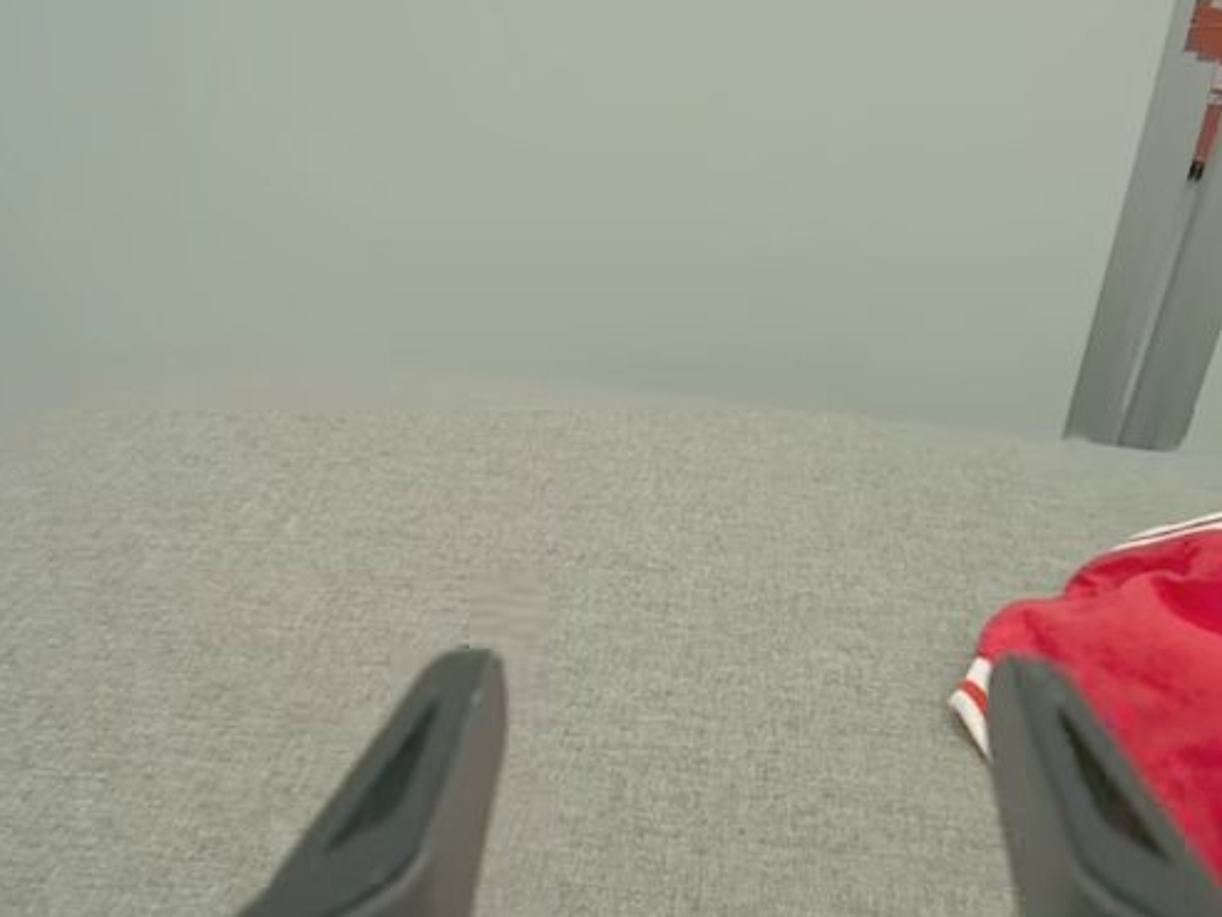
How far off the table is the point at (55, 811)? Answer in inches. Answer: 0.0 in
